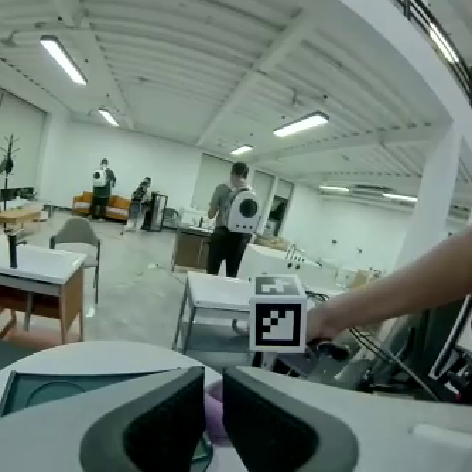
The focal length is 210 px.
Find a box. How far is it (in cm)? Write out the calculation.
Position in the image: (280, 297)
Edge pixels: (250, 313), (305, 313)
Size in pixels = 305 - 250 = 55 px
Real size ≈ 6.2 cm
Distance from the camera = focal length · real size / size in pixels = 210 · 6.2 / 55 = 23.7 cm
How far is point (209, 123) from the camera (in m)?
3.891
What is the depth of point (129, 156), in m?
4.577
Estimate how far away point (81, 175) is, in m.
4.605
